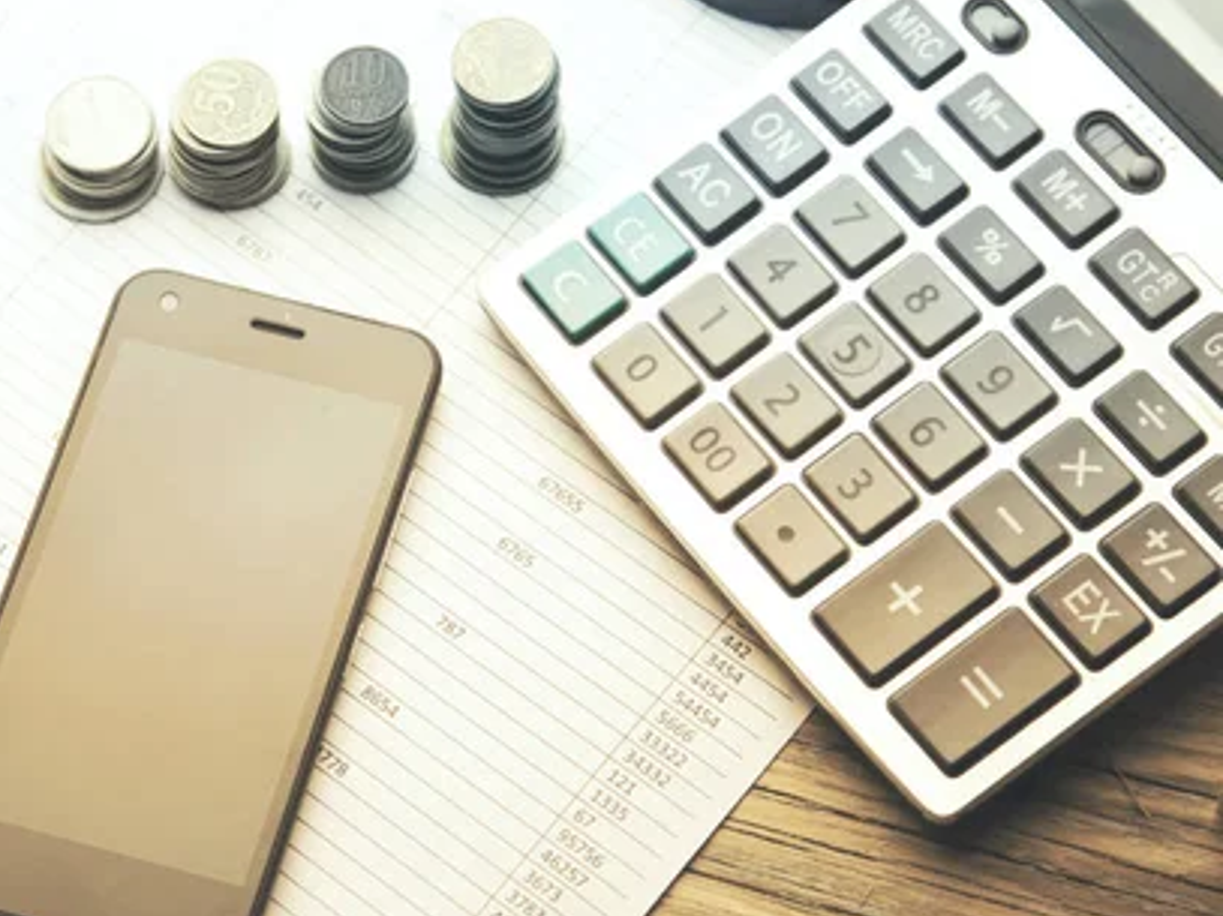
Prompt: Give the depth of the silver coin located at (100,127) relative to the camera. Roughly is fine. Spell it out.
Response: fifty-four centimetres

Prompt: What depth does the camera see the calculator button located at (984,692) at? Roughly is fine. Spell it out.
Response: forty-eight centimetres

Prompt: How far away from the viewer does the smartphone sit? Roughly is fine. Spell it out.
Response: fifty centimetres

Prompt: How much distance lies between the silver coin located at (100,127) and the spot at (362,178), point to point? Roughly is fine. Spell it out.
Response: six centimetres

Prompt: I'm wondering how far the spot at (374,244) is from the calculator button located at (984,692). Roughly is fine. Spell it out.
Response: sixteen centimetres

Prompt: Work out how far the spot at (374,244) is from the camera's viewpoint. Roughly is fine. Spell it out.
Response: fifty-four centimetres

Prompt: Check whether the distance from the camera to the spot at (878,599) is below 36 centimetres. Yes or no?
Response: no

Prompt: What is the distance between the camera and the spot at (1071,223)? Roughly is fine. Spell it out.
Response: fifty centimetres

